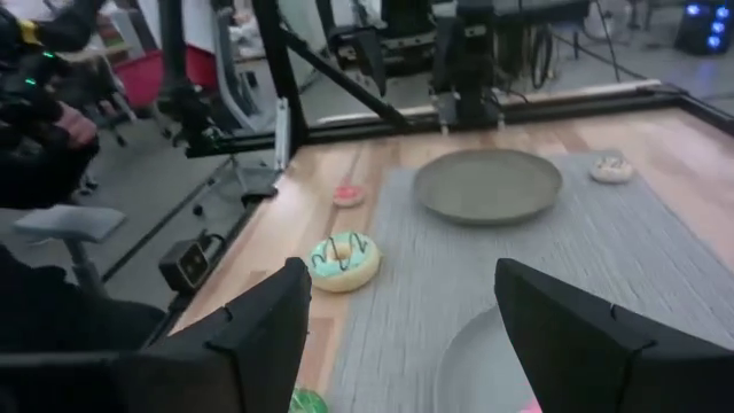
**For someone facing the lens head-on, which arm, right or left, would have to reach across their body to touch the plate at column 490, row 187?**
right

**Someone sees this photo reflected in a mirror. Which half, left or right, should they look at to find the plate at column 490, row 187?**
left

